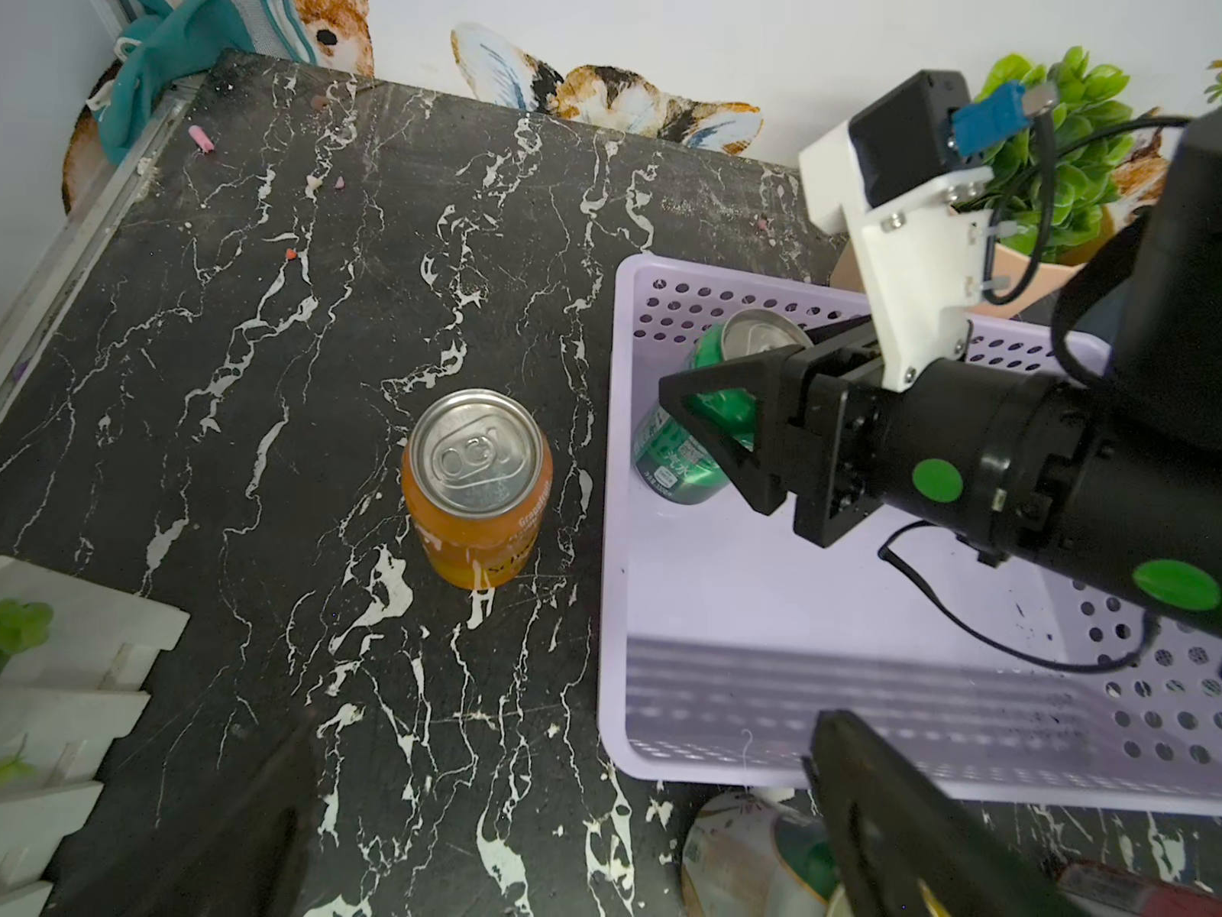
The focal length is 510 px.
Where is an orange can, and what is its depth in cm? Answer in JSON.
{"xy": [477, 487], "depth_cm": 20.2}
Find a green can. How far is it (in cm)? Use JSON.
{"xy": [682, 465], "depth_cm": 28.9}
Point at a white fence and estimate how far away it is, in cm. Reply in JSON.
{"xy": [89, 624], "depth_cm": 21.5}
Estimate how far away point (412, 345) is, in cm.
35.5
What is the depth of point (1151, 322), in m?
0.12
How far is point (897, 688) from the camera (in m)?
0.31
